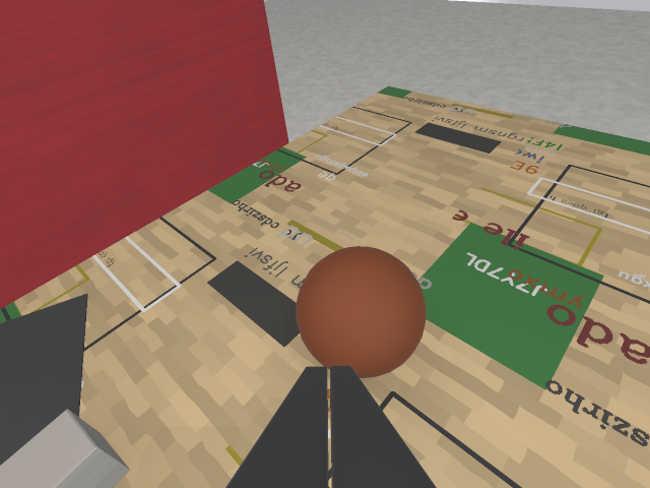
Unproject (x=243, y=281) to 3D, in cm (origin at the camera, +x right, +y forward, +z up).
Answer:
(-5.8, 26.2, -2.6)

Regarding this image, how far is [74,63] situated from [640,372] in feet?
1.939

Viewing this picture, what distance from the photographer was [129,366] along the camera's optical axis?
0.220m

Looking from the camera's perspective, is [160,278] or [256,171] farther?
[256,171]

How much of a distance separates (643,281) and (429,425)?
0.168 meters

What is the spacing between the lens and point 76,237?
0.520 meters

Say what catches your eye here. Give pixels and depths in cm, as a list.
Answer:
- ball (361,311): 16.0 cm

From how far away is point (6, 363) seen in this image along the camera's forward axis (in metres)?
0.229

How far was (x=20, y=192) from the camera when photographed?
45.1 centimetres

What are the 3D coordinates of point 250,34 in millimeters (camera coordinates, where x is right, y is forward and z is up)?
(-119, 587, 333)

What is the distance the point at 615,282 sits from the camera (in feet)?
0.756

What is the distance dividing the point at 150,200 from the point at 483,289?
0.517m

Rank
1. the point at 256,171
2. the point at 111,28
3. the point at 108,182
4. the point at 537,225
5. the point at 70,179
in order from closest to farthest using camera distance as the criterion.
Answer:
1. the point at 537,225
2. the point at 256,171
3. the point at 111,28
4. the point at 70,179
5. the point at 108,182

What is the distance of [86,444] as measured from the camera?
6.18 inches

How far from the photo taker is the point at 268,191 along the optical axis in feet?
1.119

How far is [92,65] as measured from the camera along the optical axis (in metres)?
0.452

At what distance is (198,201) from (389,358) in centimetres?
24.4

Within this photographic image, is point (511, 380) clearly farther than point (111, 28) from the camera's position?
No
